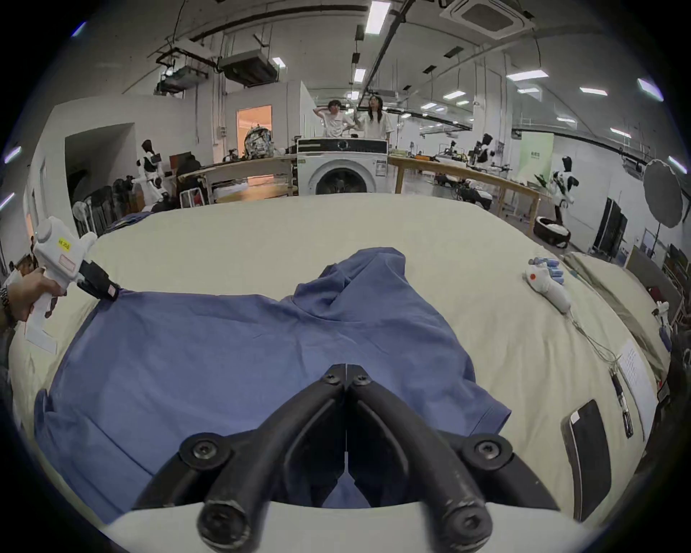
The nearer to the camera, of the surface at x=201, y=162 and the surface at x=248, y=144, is the surface at x=248, y=144.
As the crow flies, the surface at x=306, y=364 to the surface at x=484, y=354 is 203 mm.
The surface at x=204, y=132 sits 3863 mm from the camera.
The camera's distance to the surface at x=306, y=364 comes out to 187 mm.
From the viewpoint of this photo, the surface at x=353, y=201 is 720 mm away.
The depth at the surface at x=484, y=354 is 195 mm.
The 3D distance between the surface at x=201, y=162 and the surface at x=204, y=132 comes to 896 mm.
